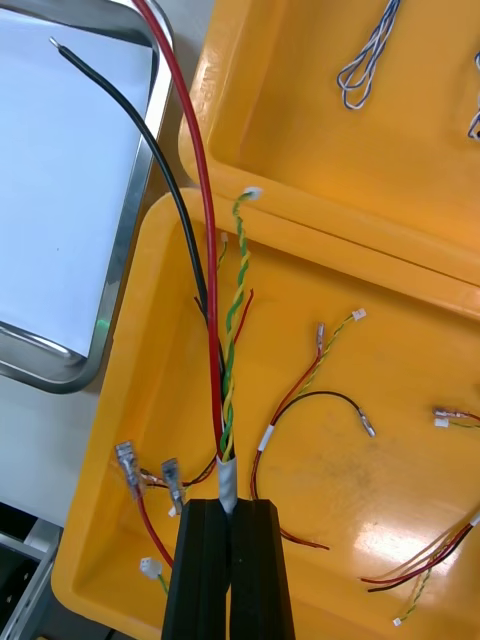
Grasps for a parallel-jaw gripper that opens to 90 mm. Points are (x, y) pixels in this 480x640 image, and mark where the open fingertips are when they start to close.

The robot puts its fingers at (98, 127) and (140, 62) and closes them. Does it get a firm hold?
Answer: Yes

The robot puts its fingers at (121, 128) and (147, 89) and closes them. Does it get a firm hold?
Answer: Yes

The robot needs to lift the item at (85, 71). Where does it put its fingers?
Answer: [[105, 117], [135, 76]]

